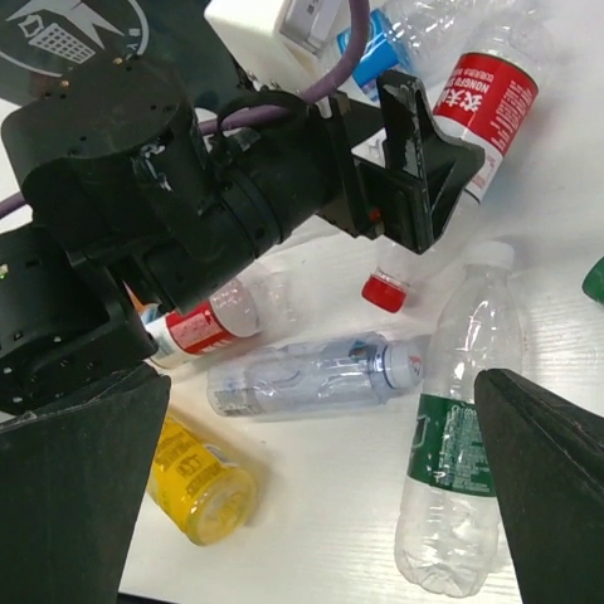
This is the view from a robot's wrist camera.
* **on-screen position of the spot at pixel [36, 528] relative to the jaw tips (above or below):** below
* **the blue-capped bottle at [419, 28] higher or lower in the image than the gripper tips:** higher
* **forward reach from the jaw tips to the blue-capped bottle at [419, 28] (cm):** 35.6
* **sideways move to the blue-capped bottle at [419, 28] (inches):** right: 2.9
